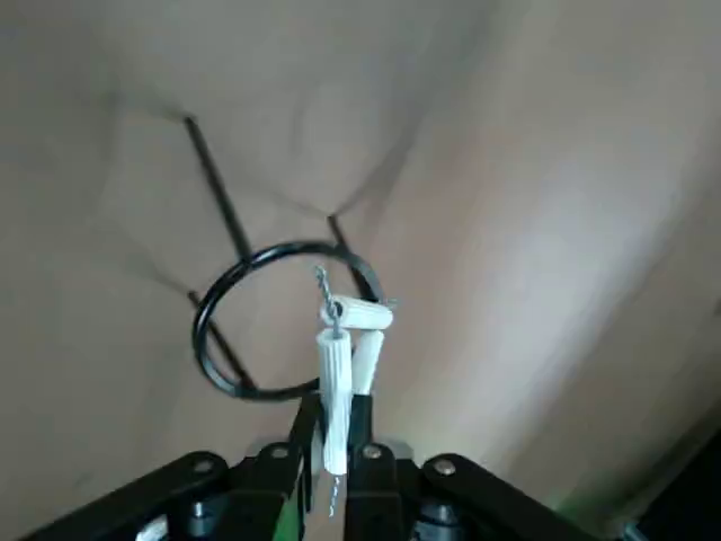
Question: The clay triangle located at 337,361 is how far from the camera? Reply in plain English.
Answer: The clay triangle located at 337,361 lies at roughly 5.6 in from the camera.

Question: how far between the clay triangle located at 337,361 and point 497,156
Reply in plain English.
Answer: The distance separating the clay triangle located at 337,361 and point 497,156 is roughly 10.2 in.

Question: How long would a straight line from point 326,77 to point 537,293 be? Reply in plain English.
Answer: In the real scene, point 326,77 and point 537,293 are separated by 12.6 in, point to point.

